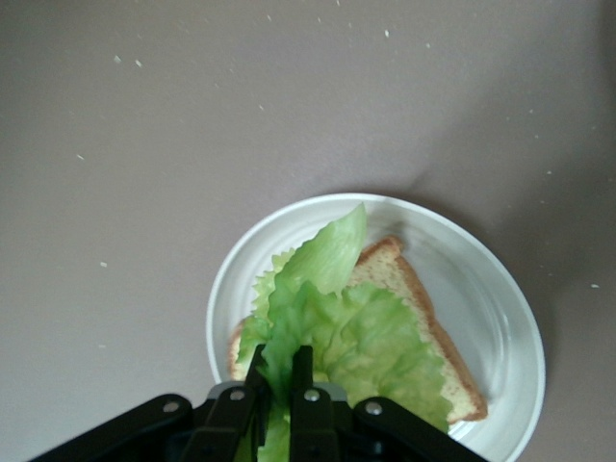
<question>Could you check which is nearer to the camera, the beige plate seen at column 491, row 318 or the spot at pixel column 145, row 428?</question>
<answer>the spot at pixel column 145, row 428</answer>
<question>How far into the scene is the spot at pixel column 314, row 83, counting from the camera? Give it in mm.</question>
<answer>227mm</answer>
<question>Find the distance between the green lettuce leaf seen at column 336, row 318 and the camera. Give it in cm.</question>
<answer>14.6cm</answer>
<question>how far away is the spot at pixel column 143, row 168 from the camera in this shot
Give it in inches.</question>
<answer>11.0in</answer>
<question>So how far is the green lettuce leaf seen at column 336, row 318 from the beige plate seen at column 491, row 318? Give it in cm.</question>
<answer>10.6cm</answer>
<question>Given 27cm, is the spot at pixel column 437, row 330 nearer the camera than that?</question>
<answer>yes</answer>
